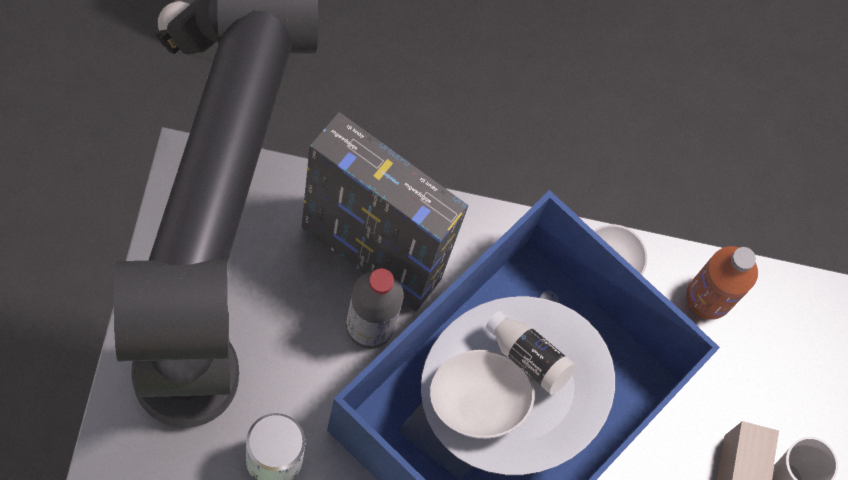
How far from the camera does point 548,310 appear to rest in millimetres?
2066

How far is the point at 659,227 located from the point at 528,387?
126.2 centimetres

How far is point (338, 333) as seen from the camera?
2138 millimetres

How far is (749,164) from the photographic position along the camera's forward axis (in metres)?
3.272

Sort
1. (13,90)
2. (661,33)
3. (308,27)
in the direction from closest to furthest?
(308,27) < (13,90) < (661,33)

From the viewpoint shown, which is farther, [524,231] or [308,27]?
[524,231]

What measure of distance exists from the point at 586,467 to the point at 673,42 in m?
1.475

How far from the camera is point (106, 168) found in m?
3.115

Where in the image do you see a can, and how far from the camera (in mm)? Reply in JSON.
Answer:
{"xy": [275, 448], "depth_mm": 1963}

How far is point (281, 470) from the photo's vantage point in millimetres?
1959

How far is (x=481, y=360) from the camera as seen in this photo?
2.038 metres

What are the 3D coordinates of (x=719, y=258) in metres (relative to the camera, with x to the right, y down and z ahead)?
(0.395, 0.025, 2.098)

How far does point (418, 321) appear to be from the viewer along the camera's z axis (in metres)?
1.978

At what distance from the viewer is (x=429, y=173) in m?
3.186

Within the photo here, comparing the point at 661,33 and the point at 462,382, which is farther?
the point at 661,33

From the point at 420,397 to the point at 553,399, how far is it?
0.647 ft

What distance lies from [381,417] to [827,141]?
157.5 cm

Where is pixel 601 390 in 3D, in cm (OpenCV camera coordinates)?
(22.6, 19.2, 200.1)
